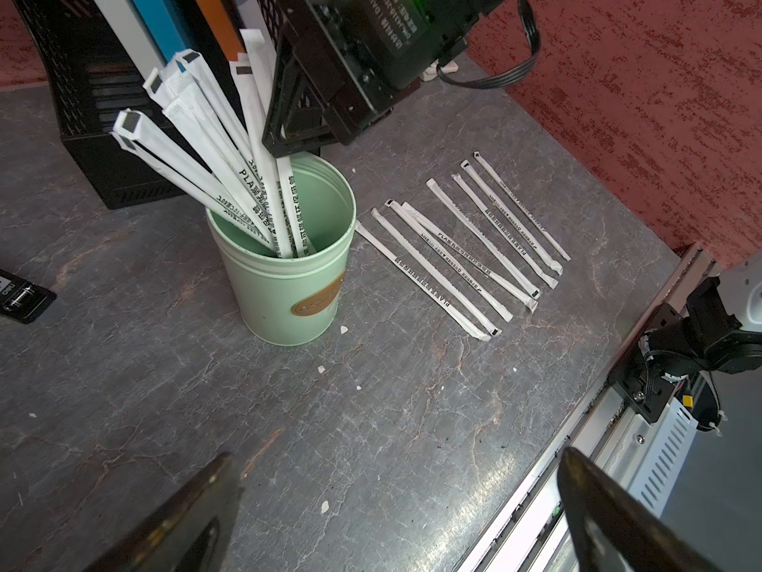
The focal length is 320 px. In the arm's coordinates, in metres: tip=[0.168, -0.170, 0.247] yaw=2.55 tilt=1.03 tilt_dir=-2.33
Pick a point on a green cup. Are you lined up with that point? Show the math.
Green cup: pixel (285, 296)
Going straight down, the gripper lands at: (332, 480)
Error right in the picture: about -0.055 m
Error up in the picture: about 0.115 m
Picture right, in the arm's axes = (cos(yaw), sin(yaw)) = (cos(2.55), sin(2.55)) = (-0.830, 0.558)
Picture up, in the arm's axes = (-sin(yaw), cos(yaw)) = (-0.558, -0.830)
Move = error right * picture right + error up * picture up = -0.055 * (-0.830, 0.558) + 0.115 * (-0.558, -0.830) = (-0.019, -0.126) m
Target = tip + move = (0.168, -0.170) + (-0.019, -0.126) = (0.149, -0.296) m
Length of the move = sqrt((-0.019)^2 + (-0.126)^2) = 0.127 m
Lined up (within 0.02 m)? 0.127 >= 0.02, so no
